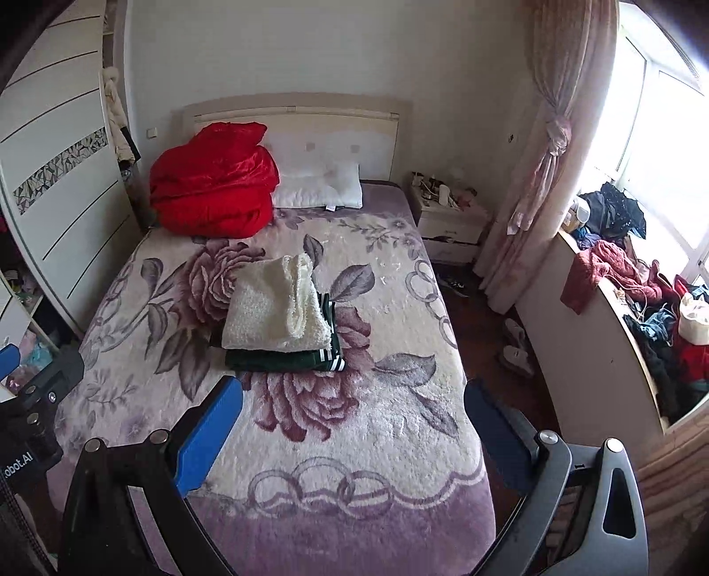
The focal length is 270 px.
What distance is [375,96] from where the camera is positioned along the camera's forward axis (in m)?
1.599

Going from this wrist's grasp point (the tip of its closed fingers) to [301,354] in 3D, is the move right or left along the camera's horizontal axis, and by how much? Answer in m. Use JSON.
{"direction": "left", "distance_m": 0.168}

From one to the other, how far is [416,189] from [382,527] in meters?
2.172

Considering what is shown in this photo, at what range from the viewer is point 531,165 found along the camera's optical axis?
4.543 ft

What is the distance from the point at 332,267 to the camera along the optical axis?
134.7 centimetres

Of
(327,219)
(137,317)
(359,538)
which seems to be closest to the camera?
(359,538)

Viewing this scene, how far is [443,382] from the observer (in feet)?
3.298

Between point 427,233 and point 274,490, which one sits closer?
point 274,490

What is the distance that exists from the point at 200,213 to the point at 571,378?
250.3 centimetres

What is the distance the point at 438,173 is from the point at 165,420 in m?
2.475

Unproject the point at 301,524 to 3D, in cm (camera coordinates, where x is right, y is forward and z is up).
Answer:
(-14.4, 62.6, -65.9)

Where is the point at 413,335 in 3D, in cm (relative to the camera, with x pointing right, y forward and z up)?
(26.7, 113.7, -12.7)

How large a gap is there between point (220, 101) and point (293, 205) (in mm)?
1192

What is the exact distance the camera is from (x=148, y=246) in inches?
54.75

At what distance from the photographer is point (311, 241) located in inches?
57.92

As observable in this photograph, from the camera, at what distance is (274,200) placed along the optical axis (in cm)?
164.8

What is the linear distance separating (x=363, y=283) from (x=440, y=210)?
3.446 ft

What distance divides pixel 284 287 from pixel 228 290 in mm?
440

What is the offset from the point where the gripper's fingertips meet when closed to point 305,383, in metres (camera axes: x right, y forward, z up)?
(-0.160, 0.817, -0.240)

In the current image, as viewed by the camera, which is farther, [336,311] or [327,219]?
[327,219]

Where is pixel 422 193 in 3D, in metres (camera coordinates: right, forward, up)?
(0.576, 2.009, 0.880)

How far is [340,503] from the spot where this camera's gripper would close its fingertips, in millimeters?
799

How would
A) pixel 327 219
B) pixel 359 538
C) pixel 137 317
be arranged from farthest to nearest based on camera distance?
1. pixel 327 219
2. pixel 137 317
3. pixel 359 538

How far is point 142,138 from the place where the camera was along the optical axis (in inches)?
67.89

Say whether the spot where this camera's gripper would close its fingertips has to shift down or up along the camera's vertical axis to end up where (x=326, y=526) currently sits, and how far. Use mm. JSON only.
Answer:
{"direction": "down", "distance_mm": 629}

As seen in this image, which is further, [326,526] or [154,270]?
[154,270]

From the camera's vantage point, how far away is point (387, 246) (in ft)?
4.960
